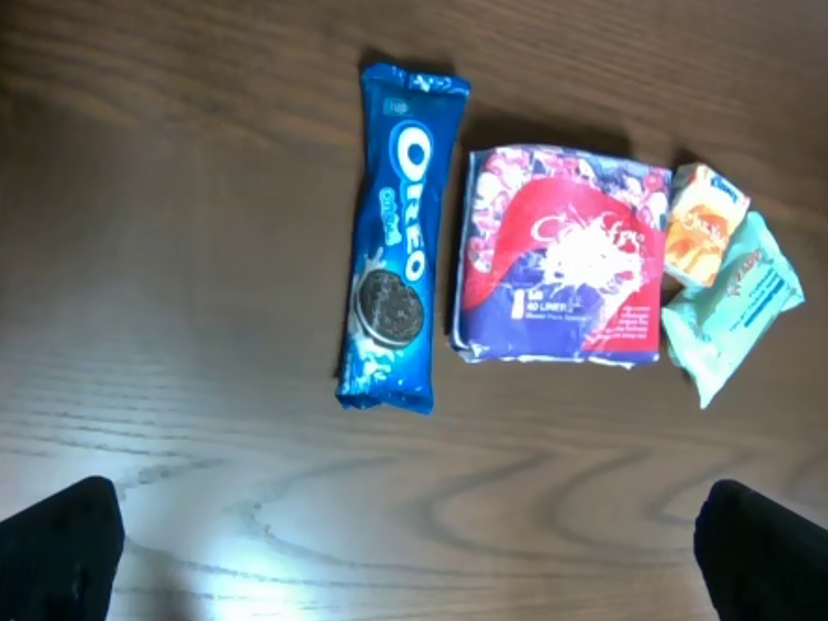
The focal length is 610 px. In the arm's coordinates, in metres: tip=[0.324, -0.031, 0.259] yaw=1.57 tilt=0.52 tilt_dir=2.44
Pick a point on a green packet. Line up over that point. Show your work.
Green packet: pixel (718, 317)
Where the gripper would land: (241, 326)
Offset right in the picture ≈ 0.313 m
Offset up in the picture ≈ 0.003 m
Picture right, in the arm's axes = (cos(yaw), sin(yaw)) = (cos(1.57), sin(1.57)) = (0.001, 1.000)
Picture up, in the arm's axes = (-sin(yaw), cos(yaw)) = (-1.000, 0.001)
Move = offset right · picture right + offset up · picture up = 0.313 · (0.001, 1.000) + 0.003 · (-1.000, 0.001) = (-0.003, 0.313) m
New position = tip + move = (0.324, -0.031) + (-0.003, 0.313) = (0.321, 0.282) m
Distance to move = √((-0.003)² + 0.313²) = 0.313 m
Lined up to begin with (within 0.02 m)? 0.313 ≥ 0.02, so no
